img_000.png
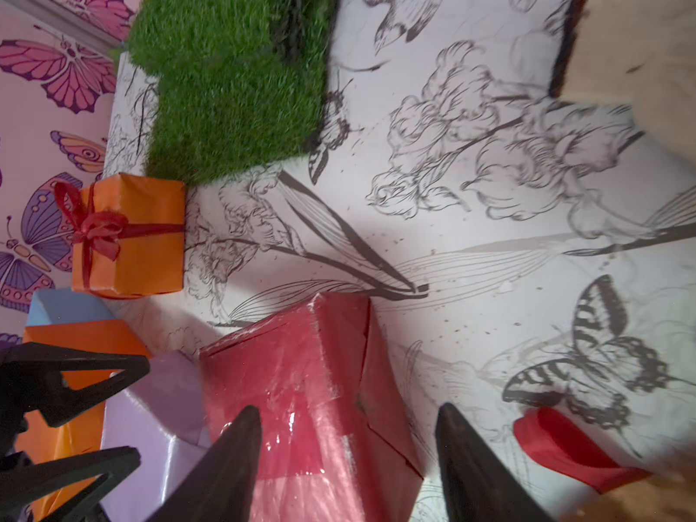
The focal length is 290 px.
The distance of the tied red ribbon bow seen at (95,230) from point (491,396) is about 42.3 centimeters.
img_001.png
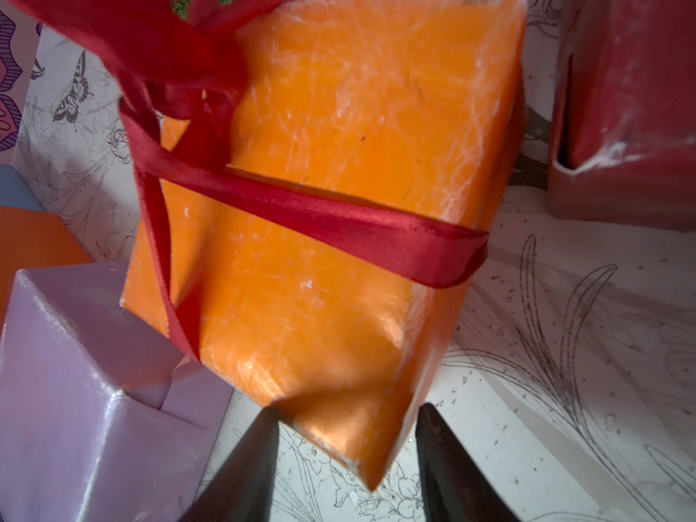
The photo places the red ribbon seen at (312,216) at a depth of 8.8 centimeters.
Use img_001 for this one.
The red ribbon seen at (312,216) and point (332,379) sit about 4.5 centimeters from each other.
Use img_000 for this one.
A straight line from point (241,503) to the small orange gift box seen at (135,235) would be 35.2 centimeters long.
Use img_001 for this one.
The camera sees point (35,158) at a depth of 37.2 centimeters.
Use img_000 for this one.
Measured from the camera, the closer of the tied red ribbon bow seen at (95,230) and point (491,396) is point (491,396).
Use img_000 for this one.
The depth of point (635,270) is 16.2 centimeters.
